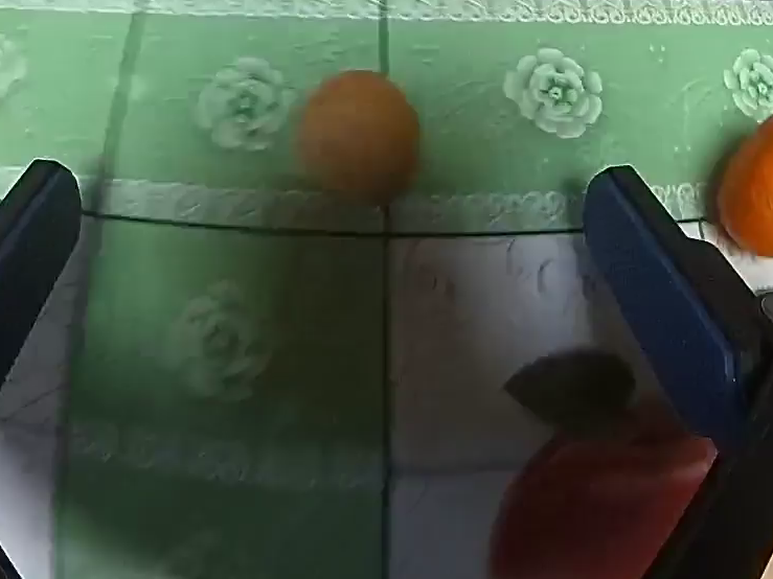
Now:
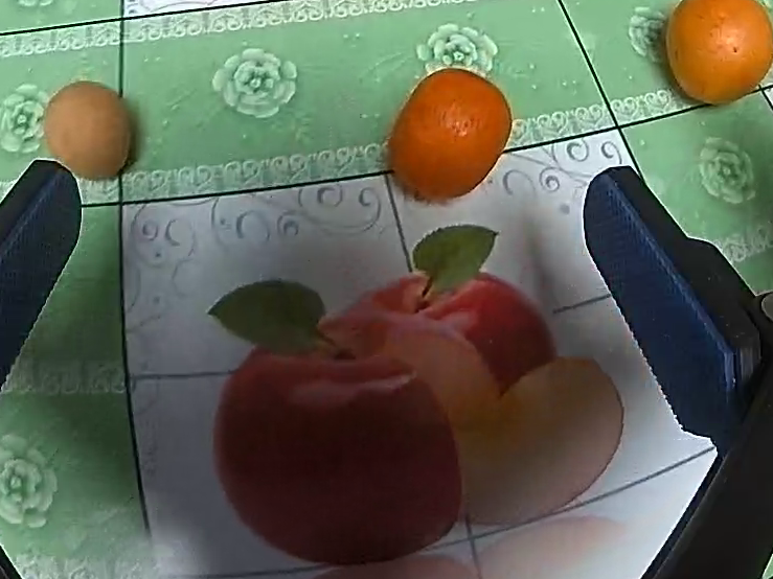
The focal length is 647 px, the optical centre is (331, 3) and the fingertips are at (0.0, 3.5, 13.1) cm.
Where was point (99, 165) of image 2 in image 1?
[369, 184]
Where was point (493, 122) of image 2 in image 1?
out of view
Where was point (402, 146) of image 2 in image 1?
[742, 193]
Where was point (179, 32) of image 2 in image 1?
[457, 15]
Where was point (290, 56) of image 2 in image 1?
[593, 65]
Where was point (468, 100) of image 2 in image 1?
out of view
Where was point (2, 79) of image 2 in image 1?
[214, 46]
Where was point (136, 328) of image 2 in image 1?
[406, 405]
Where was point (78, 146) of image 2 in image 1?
[345, 157]
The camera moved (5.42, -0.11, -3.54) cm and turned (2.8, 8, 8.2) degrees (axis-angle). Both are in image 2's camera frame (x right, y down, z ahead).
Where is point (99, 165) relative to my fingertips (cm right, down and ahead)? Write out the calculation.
Match in image 1: (369, 184)
Lens distortion: too large to triangulate
Depth ~ 14.8 cm
Right of the camera ~ -5.7 cm
Down from the camera ~ 4.0 cm
From the fingertips = (right, down, depth) - fingertips = (-5.7, 4.0, 14.8) - (0.0, 3.5, 13.1) = (-5.7, 0.5, 1.7) cm
Is that point where the fingertips would close? no
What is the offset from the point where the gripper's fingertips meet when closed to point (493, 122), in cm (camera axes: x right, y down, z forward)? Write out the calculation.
Match in image 1: out of view, so can't triangulate
Depth ~ 13.9 cm
Right of the camera ~ 3.6 cm
Down from the camera ~ 2.7 cm
From the fingertips = (right, down, depth) - fingertips = (3.6, 2.7, 13.9) - (0.0, 3.5, 13.1) = (3.6, -0.8, 0.8) cm
Is that point where the fingertips would close? maybe
